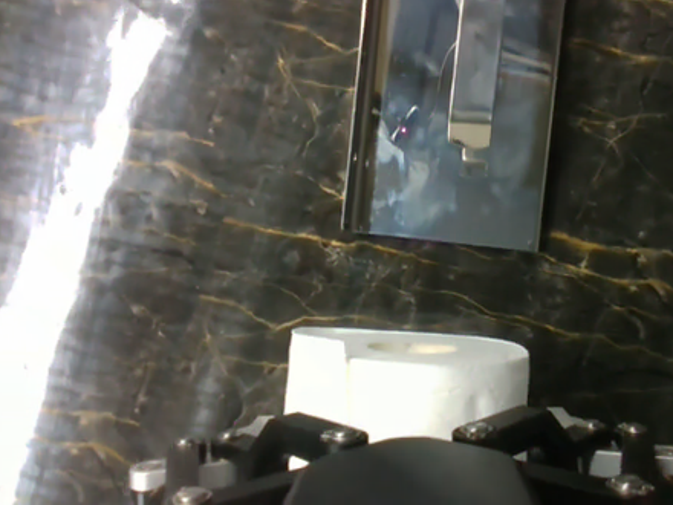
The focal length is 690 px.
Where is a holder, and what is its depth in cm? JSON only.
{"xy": [456, 100], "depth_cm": 28.2}
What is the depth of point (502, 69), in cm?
35.1
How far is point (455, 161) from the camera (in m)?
0.35
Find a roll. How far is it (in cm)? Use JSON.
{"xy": [403, 383], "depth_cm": 25.4}
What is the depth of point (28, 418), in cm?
35.0
